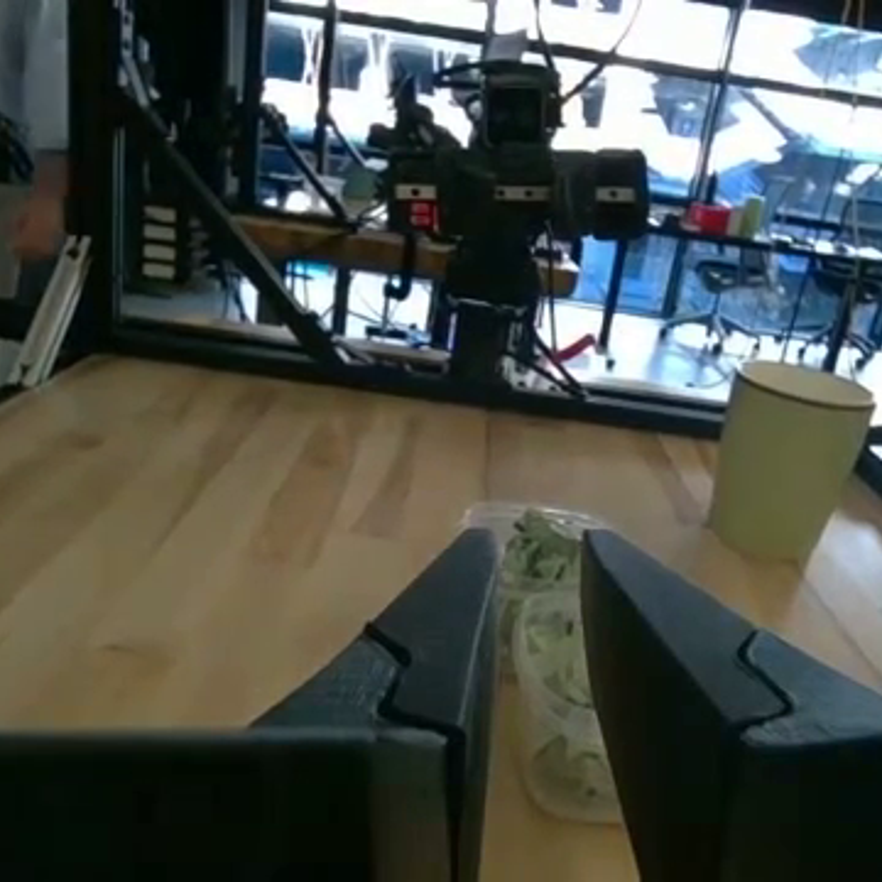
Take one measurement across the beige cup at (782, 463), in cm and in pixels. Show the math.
True size ≈ 8.1 cm
Edges: (722, 448), (846, 479)
Size in the image = √((846 - 722)² + (479 - 448)²) = 128 px
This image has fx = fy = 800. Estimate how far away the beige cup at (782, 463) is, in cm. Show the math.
Depth = focal length · true size / size in the image = 800 · 8.1 / 128 = 50.6 cm
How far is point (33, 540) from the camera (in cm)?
43.3
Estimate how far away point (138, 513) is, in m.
0.475
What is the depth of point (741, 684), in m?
0.066
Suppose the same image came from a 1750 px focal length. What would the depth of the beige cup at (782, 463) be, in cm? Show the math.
Depth = focal length · true size / size in the image = 1750 · 8.1 / 128 = 110.7 cm
